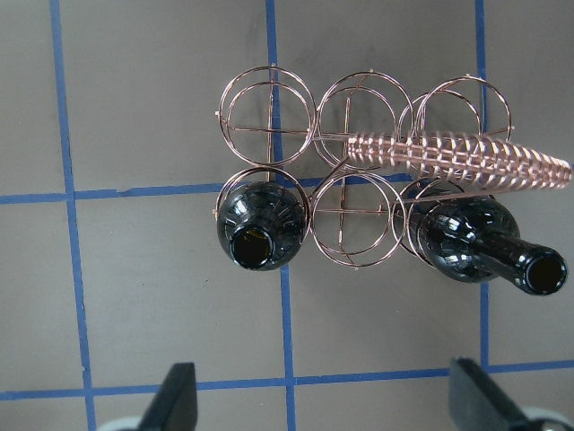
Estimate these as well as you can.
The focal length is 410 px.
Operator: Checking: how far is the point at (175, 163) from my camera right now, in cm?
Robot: Estimated at 47.7 cm.
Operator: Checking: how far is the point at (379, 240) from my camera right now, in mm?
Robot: I'd estimate 451 mm.
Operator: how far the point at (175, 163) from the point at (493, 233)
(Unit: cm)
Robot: Straight line: 34.0 cm.
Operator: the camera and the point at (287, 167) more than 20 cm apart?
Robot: yep
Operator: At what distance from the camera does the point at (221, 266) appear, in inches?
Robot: 19.2 in from the camera.
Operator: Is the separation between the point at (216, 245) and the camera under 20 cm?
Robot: nope
